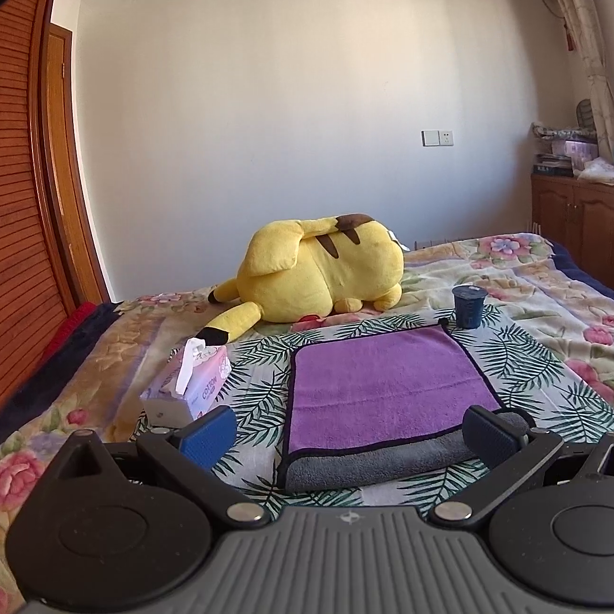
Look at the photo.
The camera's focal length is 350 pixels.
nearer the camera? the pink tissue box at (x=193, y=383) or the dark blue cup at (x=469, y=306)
The pink tissue box.
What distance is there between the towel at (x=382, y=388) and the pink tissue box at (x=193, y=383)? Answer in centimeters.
About 26 cm.
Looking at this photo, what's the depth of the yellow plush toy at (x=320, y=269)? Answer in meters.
About 0.75 m.
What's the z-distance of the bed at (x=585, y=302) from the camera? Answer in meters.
About 0.70 m.
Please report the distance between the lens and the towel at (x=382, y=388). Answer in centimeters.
About 48 cm.
